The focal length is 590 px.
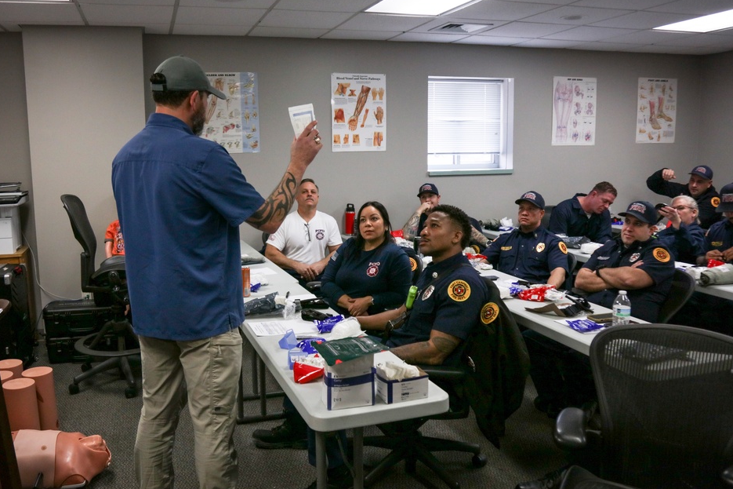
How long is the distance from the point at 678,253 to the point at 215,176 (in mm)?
3718

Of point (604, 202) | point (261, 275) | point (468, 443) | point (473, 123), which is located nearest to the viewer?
point (468, 443)

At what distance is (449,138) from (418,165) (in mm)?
499

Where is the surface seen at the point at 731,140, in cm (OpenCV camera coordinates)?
(410, -116, 664)

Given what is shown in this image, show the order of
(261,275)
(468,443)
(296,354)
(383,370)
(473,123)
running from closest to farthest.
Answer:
1. (383,370)
2. (296,354)
3. (468,443)
4. (261,275)
5. (473,123)

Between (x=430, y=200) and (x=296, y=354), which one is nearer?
(x=296, y=354)

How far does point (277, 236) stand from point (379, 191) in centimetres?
165

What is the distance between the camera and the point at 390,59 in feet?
18.7

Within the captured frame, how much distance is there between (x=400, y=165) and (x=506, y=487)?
3823 millimetres

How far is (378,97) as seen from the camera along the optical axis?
5711mm

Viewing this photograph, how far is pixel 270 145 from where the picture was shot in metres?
5.45

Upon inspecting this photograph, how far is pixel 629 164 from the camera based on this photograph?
6772 mm

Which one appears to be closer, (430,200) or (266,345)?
(266,345)

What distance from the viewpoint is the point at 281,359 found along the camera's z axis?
2062 mm

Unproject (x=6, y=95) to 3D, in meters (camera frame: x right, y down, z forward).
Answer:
(-2.93, -1.21, 4.85)

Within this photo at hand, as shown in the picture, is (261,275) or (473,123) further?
(473,123)

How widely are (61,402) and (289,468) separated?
1.63 meters

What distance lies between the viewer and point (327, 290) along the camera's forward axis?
3348 mm

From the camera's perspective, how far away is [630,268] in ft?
10.2

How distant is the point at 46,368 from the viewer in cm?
300

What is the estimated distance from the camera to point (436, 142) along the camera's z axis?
20.0 feet

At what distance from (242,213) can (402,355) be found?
3.03ft

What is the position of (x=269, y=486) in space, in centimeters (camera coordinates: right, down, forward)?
(-41, 103, 255)
